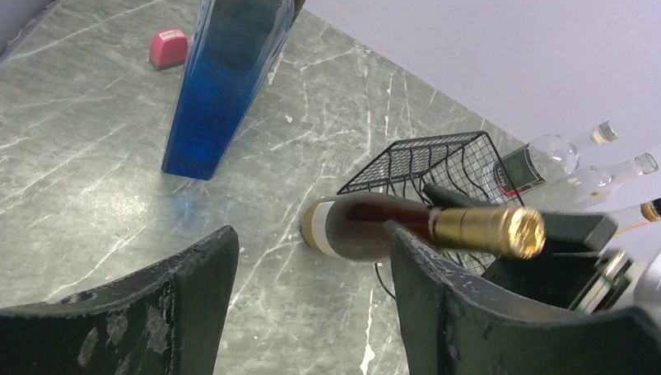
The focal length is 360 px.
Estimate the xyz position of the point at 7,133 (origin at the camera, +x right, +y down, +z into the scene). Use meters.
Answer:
(-0.331, -0.055, 0.359)

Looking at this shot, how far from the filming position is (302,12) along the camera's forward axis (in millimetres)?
673

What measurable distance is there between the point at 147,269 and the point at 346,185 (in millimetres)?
454

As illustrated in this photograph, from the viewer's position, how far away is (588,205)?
0.571 metres

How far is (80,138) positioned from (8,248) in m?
0.131

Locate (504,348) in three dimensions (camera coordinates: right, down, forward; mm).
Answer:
(27, 25, 54)

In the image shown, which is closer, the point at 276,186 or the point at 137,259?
the point at 137,259

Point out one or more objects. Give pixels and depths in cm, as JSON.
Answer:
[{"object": "wine bottle", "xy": [355, 228], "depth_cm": 34.2}]

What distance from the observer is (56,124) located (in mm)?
385

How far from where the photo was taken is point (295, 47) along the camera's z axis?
0.623m

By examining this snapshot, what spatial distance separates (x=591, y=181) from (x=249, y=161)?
1.791 feet

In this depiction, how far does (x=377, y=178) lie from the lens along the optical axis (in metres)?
0.592

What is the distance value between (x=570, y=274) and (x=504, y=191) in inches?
21.67

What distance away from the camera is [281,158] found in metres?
0.513

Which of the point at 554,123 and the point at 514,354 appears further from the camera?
the point at 554,123

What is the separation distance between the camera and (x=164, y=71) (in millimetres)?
477

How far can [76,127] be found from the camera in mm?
394

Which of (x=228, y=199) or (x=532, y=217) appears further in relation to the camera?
(x=228, y=199)
